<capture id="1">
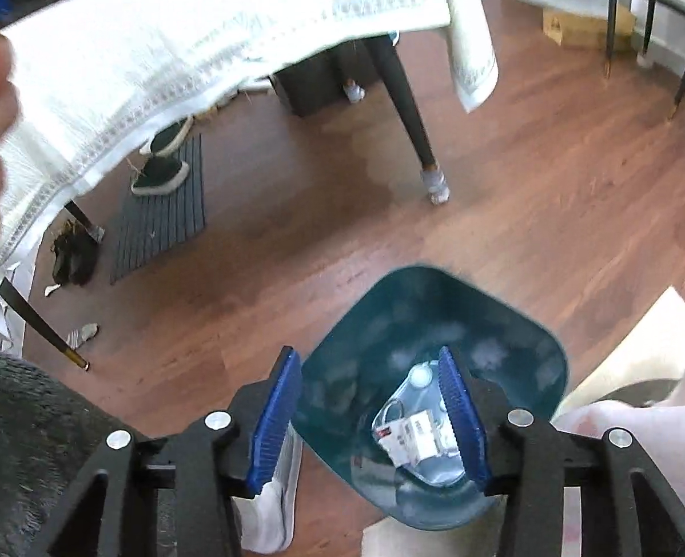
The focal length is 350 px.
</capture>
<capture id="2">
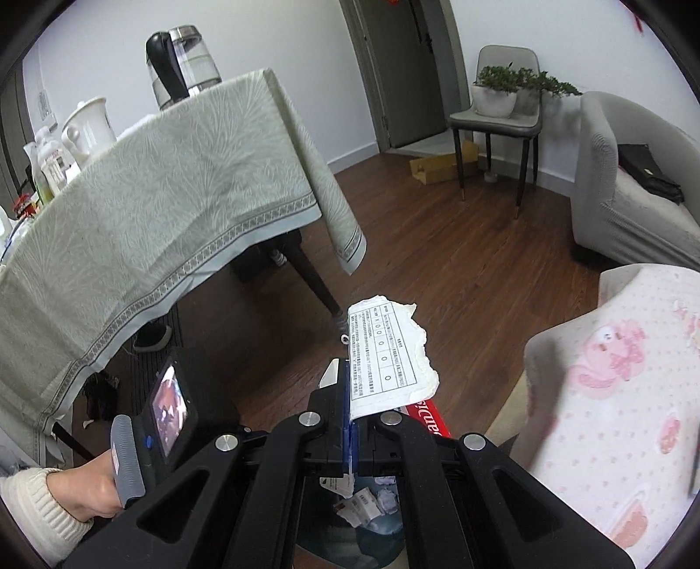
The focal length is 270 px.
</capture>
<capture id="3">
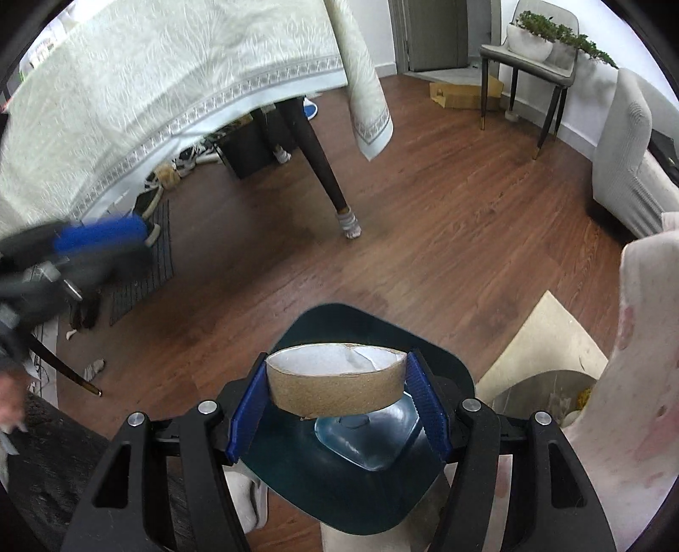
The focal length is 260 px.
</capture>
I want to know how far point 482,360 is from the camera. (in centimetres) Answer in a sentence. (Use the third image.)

Seen from the camera, point 482,360 lies at a depth of 48.5 cm.

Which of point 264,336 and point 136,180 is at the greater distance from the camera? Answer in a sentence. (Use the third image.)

When point 264,336 and point 136,180 are compared by camera distance, the farther is point 264,336.

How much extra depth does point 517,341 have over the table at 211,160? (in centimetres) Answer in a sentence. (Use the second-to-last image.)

Seen from the camera, point 517,341 lies further off than the table at 211,160 by about 31.5 cm.

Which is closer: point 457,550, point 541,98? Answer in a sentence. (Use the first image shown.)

Between point 457,550 and point 541,98, the one closer to the camera is point 457,550.

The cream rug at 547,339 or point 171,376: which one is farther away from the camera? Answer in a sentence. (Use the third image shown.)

Of the cream rug at 547,339 and point 171,376, the more distant from the viewpoint is point 171,376.

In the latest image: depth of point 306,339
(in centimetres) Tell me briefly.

The depth of point 306,339 is 32.4 cm.

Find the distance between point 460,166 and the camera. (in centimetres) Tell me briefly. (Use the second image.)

Point 460,166 appears at a camera distance of 110.7 cm.

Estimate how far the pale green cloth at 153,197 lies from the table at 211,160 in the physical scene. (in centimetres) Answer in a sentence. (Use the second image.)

Taking depth into account, the table at 211,160 and the pale green cloth at 153,197 are 10.4 cm apart.

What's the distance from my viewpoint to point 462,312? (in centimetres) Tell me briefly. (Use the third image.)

Point 462,312 is at a depth of 54.9 cm.

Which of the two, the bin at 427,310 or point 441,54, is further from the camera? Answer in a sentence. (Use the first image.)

When the bin at 427,310 and point 441,54 are compared by camera distance, the farther is point 441,54.

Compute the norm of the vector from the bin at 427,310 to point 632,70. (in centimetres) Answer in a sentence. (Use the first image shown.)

Measured in 3D, the distance from the bin at 427,310 to point 632,70 is 137.6 cm.

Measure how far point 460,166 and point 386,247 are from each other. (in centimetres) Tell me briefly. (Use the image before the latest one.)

The estimated distance from point 386,247 to point 460,166 is 57.3 cm.

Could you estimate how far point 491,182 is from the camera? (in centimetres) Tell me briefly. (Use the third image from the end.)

Looking through the camera, point 491,182 is about 73.8 cm away.

